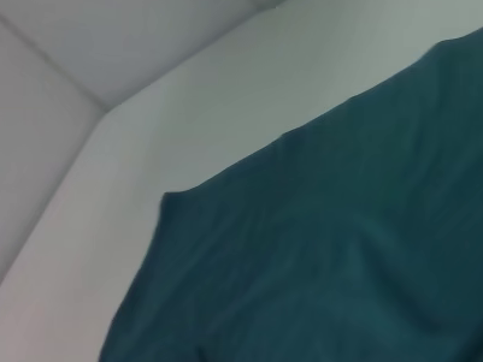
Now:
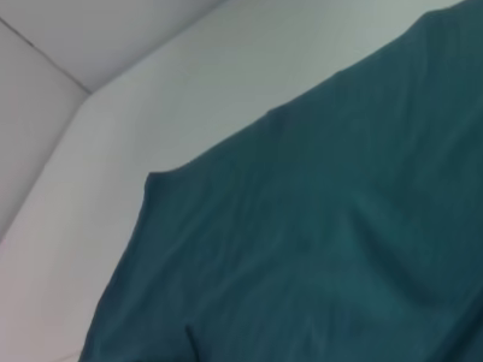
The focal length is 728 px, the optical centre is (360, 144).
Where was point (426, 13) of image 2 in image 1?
[440, 43]
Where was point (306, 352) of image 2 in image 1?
out of view
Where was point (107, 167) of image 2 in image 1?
[124, 185]
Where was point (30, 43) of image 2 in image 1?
[52, 62]
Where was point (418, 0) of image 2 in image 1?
[430, 30]
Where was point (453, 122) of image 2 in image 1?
[461, 151]
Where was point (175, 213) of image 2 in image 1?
[189, 233]
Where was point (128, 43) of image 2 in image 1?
[146, 63]
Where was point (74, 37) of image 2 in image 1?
[94, 57]
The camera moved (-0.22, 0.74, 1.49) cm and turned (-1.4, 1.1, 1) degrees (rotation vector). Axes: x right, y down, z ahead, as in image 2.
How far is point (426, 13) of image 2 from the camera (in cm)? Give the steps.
Match in image 1: (440, 43)
Lens distortion: small
With the camera's turn undone = (440, 43) rotated by (1.4, -1.1, -1) degrees = (424, 24)
Parallax in y = 24 - 13 = 11 px
Pixels from centre = 24 - 144 = -120 px
Depth = (focal length * move down - pixels from centre * move ahead) / parallax = (728 * 0.74 - (-120) * 1.49) / 11 = (538.72 - (-178.8)) / 11 = 717.52 / 11 = 65.2 cm
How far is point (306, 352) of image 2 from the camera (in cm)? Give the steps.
Match in image 1: out of view, so can't triangulate
Depth: about 46.7 cm
